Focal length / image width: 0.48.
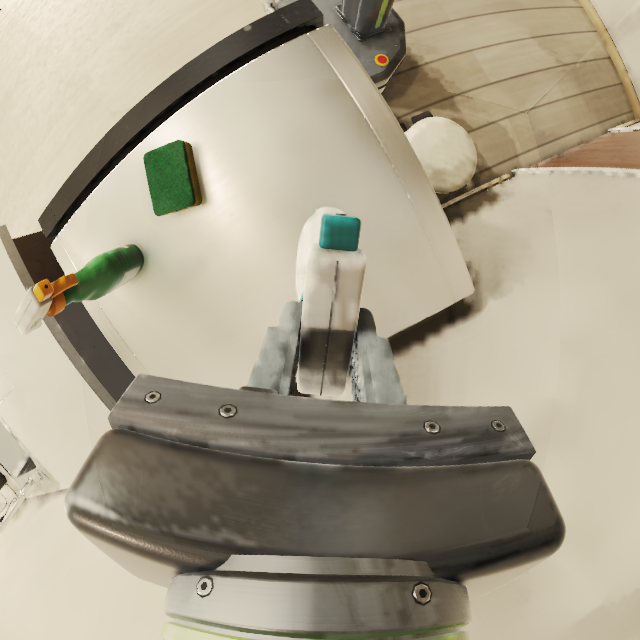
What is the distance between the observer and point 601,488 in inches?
5.65

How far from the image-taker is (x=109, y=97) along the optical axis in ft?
3.16

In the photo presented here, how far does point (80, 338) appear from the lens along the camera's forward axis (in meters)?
0.51

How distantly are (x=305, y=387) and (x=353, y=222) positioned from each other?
7.9 centimetres

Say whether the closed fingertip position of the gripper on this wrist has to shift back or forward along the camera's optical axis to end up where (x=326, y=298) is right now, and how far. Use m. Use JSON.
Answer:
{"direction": "back", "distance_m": 0.040}

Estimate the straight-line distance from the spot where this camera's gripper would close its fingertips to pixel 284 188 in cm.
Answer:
28.0

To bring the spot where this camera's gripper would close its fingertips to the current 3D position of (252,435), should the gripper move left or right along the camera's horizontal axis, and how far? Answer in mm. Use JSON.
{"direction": "left", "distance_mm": 18}

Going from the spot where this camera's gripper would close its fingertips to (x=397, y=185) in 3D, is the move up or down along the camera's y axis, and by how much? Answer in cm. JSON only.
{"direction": "up", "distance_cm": 18.0}

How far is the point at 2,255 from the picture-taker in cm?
37.3

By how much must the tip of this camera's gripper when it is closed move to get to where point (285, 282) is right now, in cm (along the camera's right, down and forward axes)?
(-5.2, -5.3, 26.5)

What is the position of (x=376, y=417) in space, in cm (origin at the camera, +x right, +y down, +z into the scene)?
(1.4, 2.4, 7.2)

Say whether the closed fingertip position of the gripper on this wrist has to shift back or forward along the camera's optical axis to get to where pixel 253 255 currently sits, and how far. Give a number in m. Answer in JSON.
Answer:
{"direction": "forward", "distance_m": 0.250}

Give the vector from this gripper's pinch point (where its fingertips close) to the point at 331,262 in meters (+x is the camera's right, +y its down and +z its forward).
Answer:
(0.001, -0.023, -0.046)

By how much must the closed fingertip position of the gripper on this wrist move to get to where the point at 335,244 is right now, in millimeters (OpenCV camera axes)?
(3, -30, -46)

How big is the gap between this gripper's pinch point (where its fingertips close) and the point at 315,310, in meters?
0.04

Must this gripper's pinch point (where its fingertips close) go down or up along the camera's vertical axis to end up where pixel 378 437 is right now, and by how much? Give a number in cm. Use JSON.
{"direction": "down", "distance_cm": 2.7}

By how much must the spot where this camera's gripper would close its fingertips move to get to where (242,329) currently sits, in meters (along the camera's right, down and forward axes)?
(-0.122, 0.014, 0.295)

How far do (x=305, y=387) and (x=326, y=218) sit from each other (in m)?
0.08

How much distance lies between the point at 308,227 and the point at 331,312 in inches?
6.16

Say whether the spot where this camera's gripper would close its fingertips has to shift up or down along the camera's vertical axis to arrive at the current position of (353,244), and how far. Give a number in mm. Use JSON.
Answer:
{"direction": "up", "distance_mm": 30}
